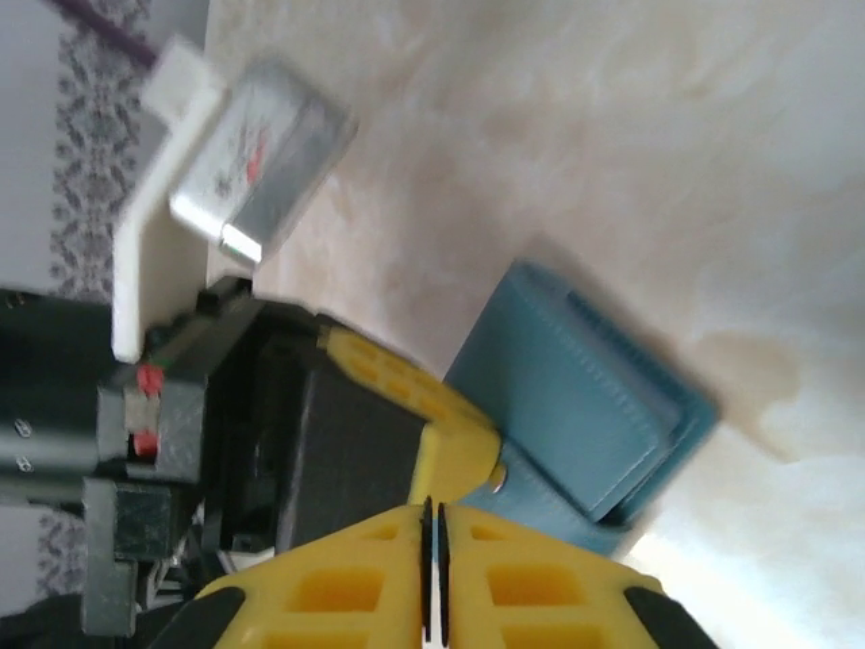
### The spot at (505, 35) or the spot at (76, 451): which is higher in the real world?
The spot at (76, 451).

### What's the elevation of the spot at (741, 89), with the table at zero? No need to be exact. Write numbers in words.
Zero inches.

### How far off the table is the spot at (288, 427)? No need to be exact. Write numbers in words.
Three inches.

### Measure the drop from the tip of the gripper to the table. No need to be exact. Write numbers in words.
Three inches.

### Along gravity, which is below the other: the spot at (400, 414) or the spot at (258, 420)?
The spot at (400, 414).

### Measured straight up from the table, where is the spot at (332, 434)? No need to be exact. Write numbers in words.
Three inches.

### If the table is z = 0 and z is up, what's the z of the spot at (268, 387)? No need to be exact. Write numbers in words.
Four inches.

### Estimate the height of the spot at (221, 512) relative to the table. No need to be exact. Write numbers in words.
Four inches.

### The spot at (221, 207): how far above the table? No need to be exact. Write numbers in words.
Four inches.

